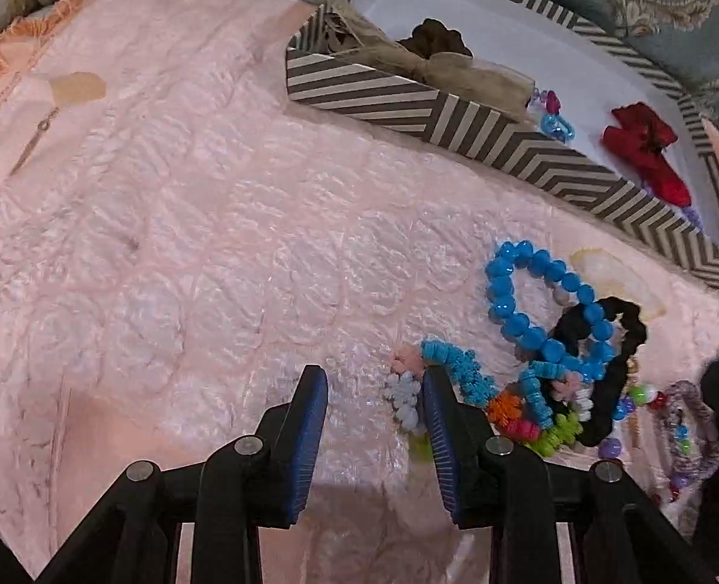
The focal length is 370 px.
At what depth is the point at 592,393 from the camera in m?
0.126

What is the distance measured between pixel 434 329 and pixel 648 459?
0.427 ft

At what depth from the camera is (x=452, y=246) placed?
15.4 centimetres

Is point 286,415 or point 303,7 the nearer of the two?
point 286,415

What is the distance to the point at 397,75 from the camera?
14.7 cm

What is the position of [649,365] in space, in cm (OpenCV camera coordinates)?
(15.1, 4.0, 14.6)

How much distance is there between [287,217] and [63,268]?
9.6cm

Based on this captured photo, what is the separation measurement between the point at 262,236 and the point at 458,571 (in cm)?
14.7

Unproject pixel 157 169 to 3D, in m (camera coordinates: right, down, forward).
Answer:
(-0.088, -0.052, 0.135)

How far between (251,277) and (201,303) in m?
0.021

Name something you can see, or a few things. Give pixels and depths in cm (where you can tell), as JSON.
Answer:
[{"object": "turquoise bracelet", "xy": [453, 362]}, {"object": "pink quilted bedspread", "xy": [148, 214], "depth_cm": 12.8}]

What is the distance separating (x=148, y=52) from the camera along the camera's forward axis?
0.190 metres

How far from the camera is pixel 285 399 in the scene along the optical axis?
120mm

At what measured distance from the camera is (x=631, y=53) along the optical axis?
230 millimetres

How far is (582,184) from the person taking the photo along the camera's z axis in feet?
0.530

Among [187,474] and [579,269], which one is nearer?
[187,474]

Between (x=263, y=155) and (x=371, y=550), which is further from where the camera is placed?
(x=263, y=155)

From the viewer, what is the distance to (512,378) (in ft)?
0.443
